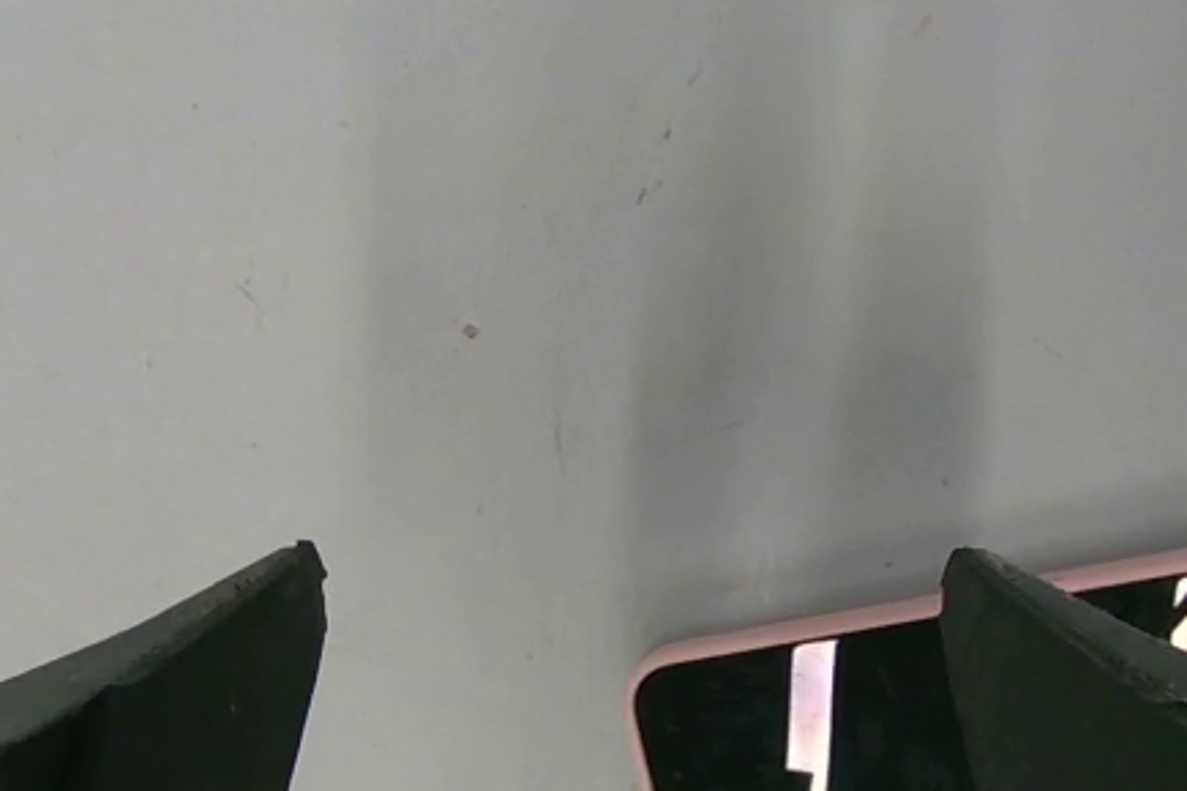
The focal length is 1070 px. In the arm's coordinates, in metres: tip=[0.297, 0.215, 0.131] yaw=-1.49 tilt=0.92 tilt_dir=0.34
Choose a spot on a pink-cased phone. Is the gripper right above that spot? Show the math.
Pink-cased phone: pixel (1182, 563)
Going straight down, the gripper lands at: (790, 520)
Error right in the picture ≈ 0.088 m
Error up in the picture ≈ -0.008 m
Picture right, in the arm's axes = (cos(yaw), sin(yaw)) = (cos(-1.49), sin(-1.49)) = (0.081, -0.997)
Picture up, in the arm's axes = (-sin(yaw), cos(yaw)) = (0.997, 0.081)
Move = error right × picture right + error up × picture up = 0.088 × (0.081, -0.997) + (-0.008) × (0.997, 0.081) = (-0.001, -0.088) m
New position = tip + move = (0.297, 0.215) + (-0.001, -0.088) = (0.296, 0.127) m
Length of the move = √((-0.001)² + (-0.088)²) = 0.088 m
Lined up (within 0.02 m)? 0.088 ≥ 0.02, so no
